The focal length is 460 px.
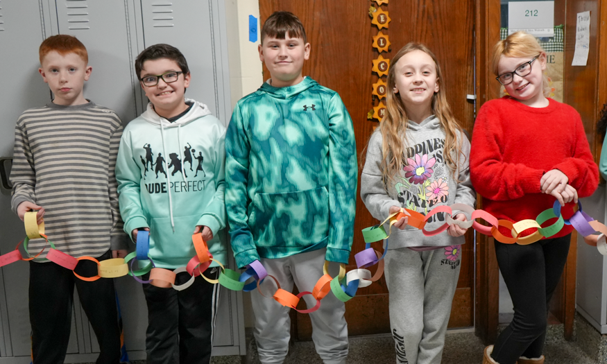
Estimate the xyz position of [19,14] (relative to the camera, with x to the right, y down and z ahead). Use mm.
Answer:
(-1272, -748, 2064)

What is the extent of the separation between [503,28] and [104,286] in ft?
7.56

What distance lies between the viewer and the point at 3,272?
2225 mm

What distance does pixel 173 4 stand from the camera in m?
2.05

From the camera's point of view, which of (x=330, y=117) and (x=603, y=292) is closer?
(x=330, y=117)

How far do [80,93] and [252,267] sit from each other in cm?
109

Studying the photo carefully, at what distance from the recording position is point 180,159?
1.92m

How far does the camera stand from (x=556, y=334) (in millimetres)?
2486

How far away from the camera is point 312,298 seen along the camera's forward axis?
1908 millimetres

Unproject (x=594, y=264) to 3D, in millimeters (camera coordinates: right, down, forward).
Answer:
(1425, 404, 2258)

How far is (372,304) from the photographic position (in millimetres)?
2631

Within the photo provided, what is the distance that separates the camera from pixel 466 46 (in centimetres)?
245

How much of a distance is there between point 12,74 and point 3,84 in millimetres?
63

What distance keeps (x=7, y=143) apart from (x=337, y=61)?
1.65 meters

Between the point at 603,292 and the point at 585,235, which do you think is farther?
the point at 603,292

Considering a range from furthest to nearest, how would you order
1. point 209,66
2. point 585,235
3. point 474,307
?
point 474,307, point 209,66, point 585,235

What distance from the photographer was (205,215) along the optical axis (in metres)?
1.90

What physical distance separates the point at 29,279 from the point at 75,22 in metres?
1.18

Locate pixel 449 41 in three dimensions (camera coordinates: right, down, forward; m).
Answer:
(0.78, -0.75, 2.45)

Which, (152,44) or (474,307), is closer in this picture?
(152,44)

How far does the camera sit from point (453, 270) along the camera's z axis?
1.86 m

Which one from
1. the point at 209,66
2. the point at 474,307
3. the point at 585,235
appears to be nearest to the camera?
the point at 585,235

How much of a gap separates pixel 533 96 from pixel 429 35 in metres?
0.78
